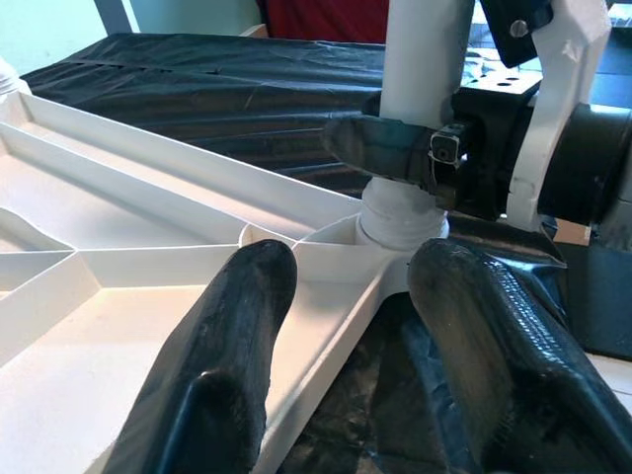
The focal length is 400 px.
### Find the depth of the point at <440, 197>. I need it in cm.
16.7

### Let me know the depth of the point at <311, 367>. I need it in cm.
15.7

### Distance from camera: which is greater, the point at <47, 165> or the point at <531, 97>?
point at <47, 165>

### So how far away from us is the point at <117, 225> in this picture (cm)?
25.1

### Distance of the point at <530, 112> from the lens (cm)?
14.9

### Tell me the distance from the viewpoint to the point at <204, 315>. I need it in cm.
6.7

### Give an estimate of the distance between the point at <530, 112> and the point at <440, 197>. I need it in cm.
4.5

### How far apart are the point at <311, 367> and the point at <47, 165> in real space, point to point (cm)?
27.2

